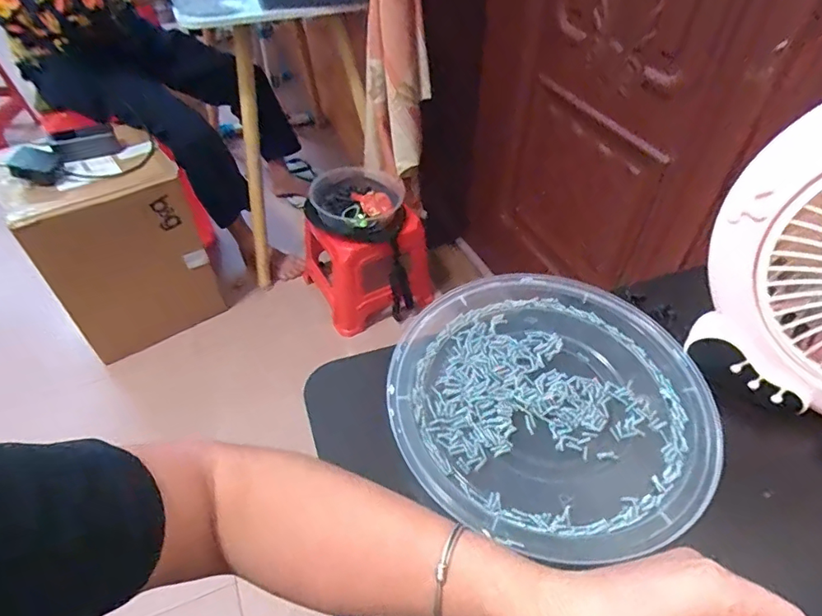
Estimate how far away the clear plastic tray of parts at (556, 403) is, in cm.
39.2
